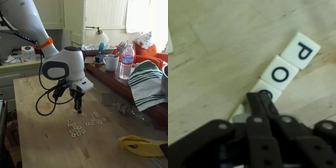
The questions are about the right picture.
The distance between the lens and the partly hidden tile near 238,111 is 17.7 cm.
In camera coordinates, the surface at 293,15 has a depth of 15.7 cm.
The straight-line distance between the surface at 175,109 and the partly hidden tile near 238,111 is 4.4 cm.
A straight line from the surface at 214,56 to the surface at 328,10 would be 7.5 cm long.
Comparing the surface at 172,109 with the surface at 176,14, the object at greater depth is the surface at 172,109.
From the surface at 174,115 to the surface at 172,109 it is 0.6 cm.
